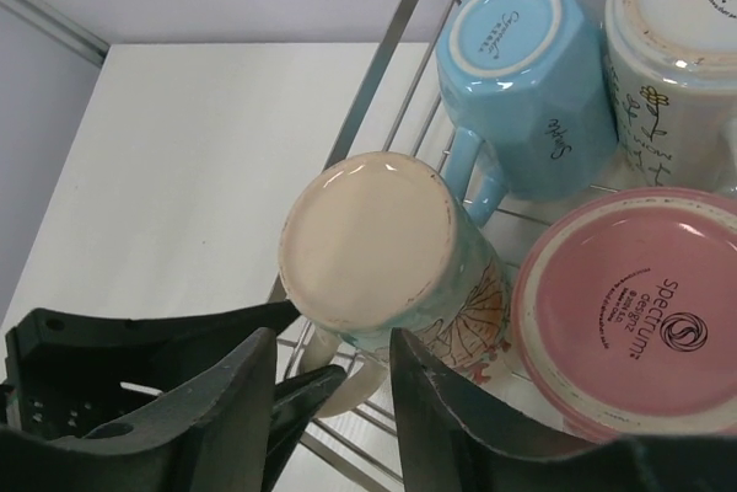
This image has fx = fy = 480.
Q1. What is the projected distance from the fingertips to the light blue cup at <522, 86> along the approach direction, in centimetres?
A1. ~10.1 centimetres

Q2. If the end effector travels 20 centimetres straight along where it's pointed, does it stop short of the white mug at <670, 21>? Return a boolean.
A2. false

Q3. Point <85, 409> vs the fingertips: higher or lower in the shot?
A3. lower

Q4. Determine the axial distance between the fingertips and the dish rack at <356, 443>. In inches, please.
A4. ~1.8 inches

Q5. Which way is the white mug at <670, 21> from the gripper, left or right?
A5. right

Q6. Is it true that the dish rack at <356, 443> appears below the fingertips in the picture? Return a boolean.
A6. true

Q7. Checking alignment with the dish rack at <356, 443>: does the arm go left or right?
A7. right

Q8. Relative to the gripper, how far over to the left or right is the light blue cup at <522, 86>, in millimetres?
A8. 76 millimetres to the right

